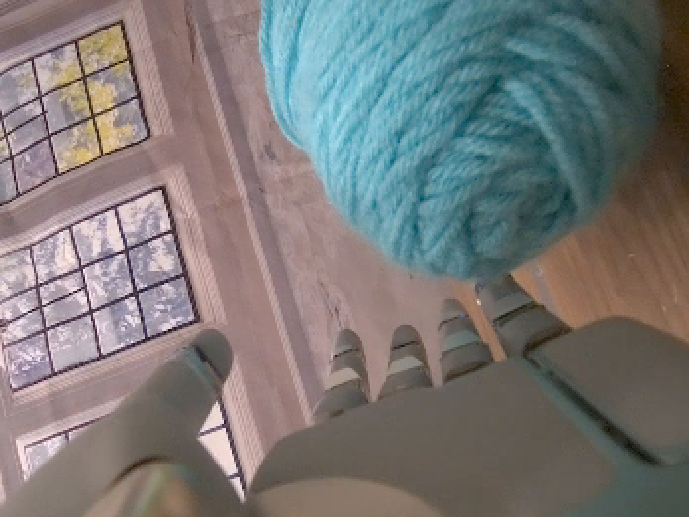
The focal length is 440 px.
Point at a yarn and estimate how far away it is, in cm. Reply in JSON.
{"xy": [462, 28], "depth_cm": 10.3}
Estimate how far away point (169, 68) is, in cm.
58.7
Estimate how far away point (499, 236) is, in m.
0.125
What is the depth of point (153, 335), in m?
0.545
